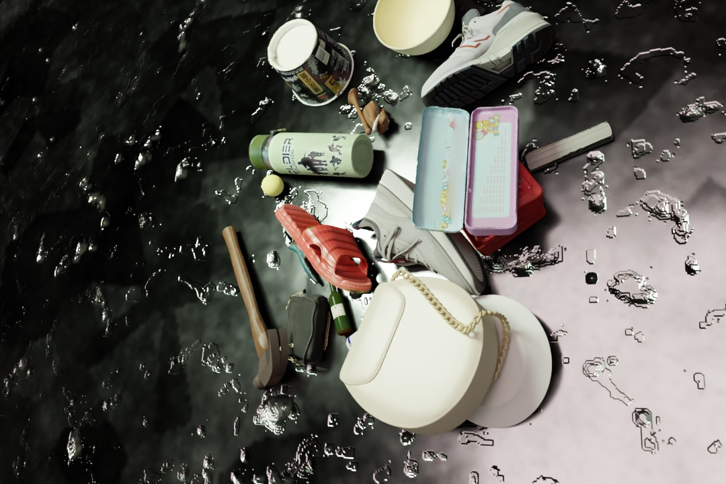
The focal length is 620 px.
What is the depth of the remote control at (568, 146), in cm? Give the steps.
Opposite edges: (525, 164), (612, 130)
True size across the line of sight ≈ 14.3 cm
Size in the image = sqrt((612 - 525)^2 + (164 - 130)^2) = 93 px
Distance from the camera = focal length * true size / size in the image = 620 * 14.3 / 93 = 95.3 cm
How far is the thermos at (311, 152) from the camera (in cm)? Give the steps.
Opposite edges: (248, 152), (373, 156)
True size across the line of sight ≈ 22.5 cm
Size in the image = sqrt((373 - 248)^2 + (156 - 152)^2) = 125 px
Distance from the camera = focal length * true size / size in the image = 620 * 22.5 / 125 = 111.6 cm
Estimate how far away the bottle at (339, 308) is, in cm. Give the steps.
Opposite edges: (332, 285), (346, 337)
True size across the line of sight ≈ 9.1 cm
Size in the image = sqrt((346 - 332)^2 + (337 - 285)^2) = 54 px
Distance from the camera = focal length * true size / size in the image = 620 * 9.1 / 54 = 104.5 cm
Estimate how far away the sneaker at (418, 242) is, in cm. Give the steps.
Opposite edges: (378, 183), (482, 293)
True size across the line of sight ≈ 23.8 cm
Size in the image = sqrt((482 - 378)^2 + (293 - 183)^2) = 151 px
Distance from the camera = focal length * true size / size in the image = 620 * 23.8 / 151 = 97.7 cm
